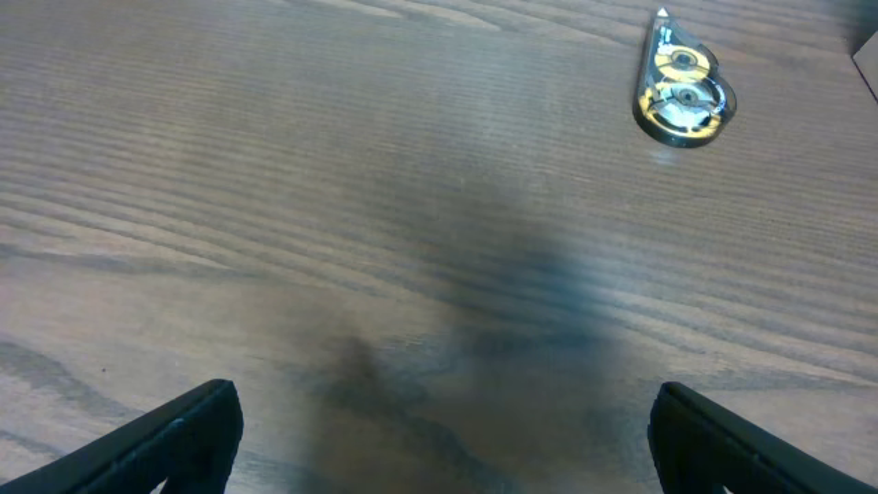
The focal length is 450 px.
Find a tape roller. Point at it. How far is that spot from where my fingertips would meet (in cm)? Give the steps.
Where the fingertips would meet: pixel (438, 405), depth ≈ 9.5 cm
Tape roller: pixel (683, 98), depth ≈ 22.5 cm
Ahead = object depth - fingertip depth = 22.5 - 9.5 = 13.0 cm
Right of the fingertips ≈ 12.4 cm
Down from the fingertips ≈ -11.0 cm
Total distance = sqrt(ahead^2 + right^2 + down^2) = sqrt(13.0^2 + 12.4^2 + (-11.0)^2) = 21.1 cm
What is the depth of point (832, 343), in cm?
18.0
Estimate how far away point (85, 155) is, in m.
0.225
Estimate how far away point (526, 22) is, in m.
0.271
